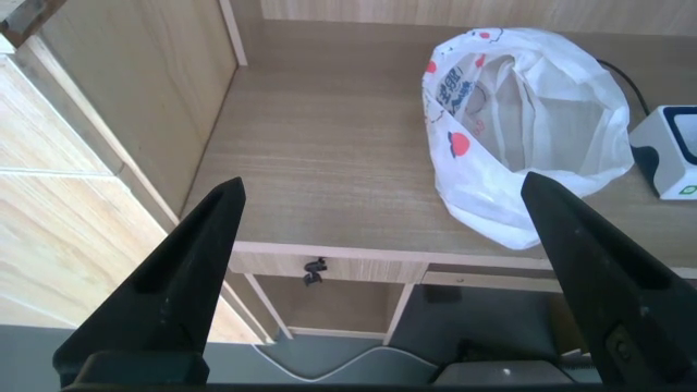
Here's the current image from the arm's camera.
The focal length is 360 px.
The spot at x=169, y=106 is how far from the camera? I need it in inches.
15.4in
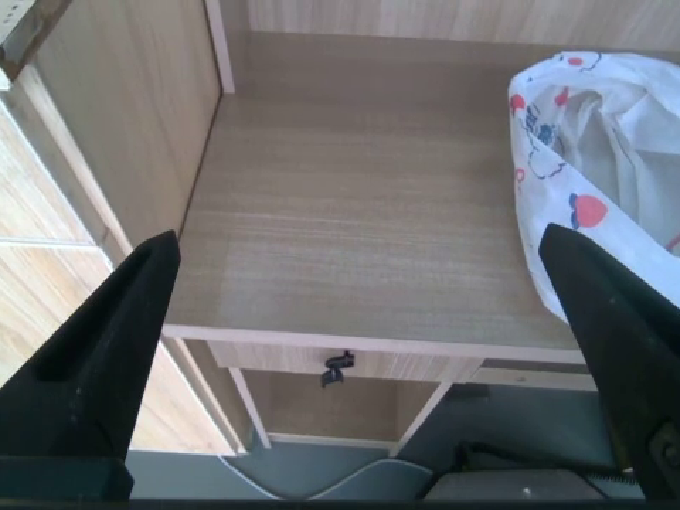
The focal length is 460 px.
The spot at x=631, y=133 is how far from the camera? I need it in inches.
21.6in
